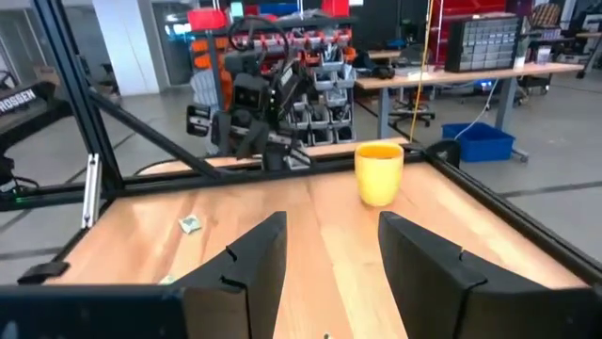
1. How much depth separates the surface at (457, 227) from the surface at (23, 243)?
1.60 m farther.
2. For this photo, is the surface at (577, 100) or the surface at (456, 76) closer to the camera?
Pretty sure it's the surface at (456, 76).
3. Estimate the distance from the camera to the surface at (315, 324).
I'd say 0.35 m.
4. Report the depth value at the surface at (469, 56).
2.33 m, roughly.
